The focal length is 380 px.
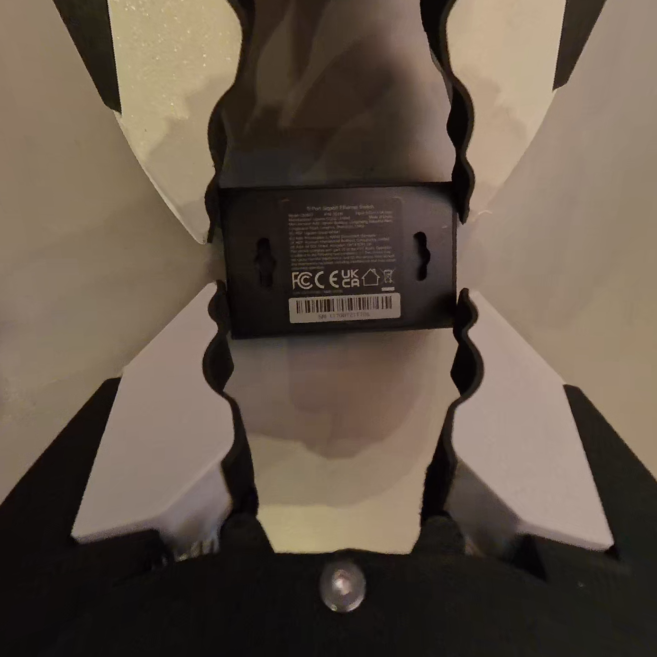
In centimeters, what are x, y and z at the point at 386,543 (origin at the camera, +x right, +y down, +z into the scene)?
(2.8, 10.0, 17.9)

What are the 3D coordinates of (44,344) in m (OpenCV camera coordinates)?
(-0.114, 0.006, 0.160)

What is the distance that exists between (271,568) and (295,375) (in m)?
0.114

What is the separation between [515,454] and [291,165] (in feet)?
0.427

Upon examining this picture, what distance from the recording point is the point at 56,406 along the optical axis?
164mm

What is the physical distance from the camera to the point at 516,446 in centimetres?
7.2

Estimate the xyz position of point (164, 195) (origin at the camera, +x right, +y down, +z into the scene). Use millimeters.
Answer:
(-50, -41, 119)

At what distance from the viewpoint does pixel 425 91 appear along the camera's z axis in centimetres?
14.9

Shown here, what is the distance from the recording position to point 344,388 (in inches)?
6.58

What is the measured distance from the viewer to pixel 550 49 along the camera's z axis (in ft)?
0.291

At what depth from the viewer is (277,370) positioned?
16.5 cm

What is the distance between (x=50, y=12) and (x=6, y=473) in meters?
0.181

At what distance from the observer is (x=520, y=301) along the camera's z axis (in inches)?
6.43

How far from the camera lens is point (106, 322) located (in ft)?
0.522

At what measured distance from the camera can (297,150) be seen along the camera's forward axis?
15.1cm
